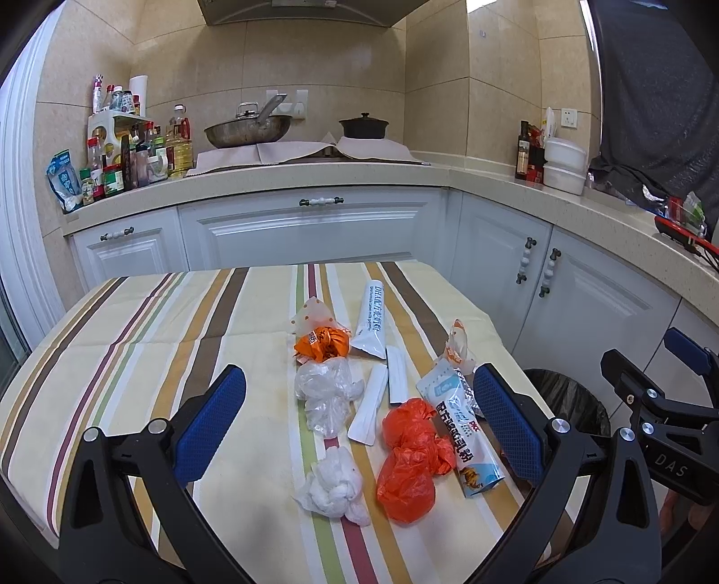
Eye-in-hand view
Input: please estimate depth for point <232, 427>
Output: ~8.3 inches
Input: What's the camera depth reading for the orange wrapper ball seen at <324, 344>?
Output: ~11.0 inches
Input: Point to the striped tablecloth, then give the depth in inches.
Output: <135, 342>, 11.4 inches
Input: Where in the image can you see a white tube?
Output: <372, 317>
Input: Based on this photo, what's the distance between point <246, 203> and point <224, 202>?
Output: ~2.3 inches
